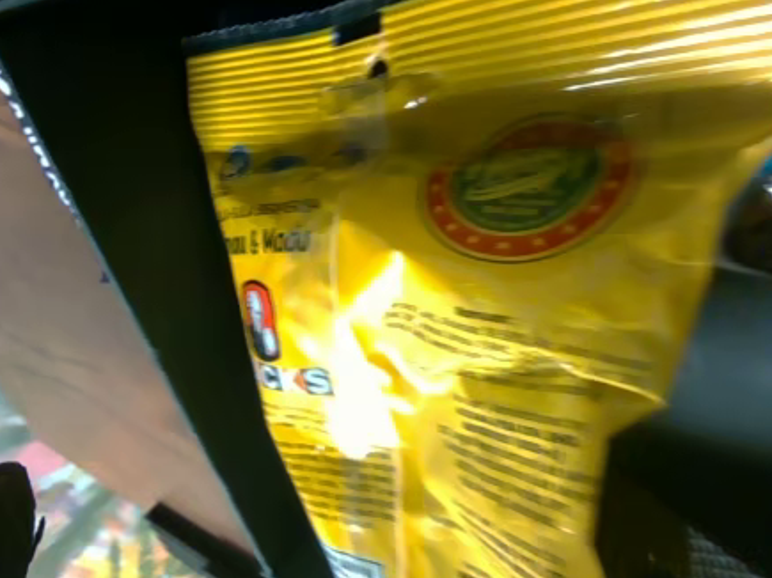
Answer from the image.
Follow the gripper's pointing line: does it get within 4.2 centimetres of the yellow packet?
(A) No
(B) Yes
(A)
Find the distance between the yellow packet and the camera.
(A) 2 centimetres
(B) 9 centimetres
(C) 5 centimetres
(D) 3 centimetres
(B)
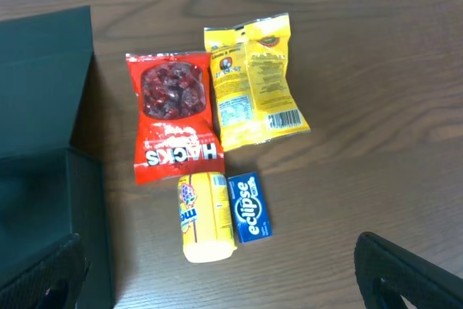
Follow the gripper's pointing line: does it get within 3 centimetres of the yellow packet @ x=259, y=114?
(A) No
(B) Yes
(A)
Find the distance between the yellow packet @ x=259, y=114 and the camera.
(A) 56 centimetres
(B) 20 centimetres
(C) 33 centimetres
(C)
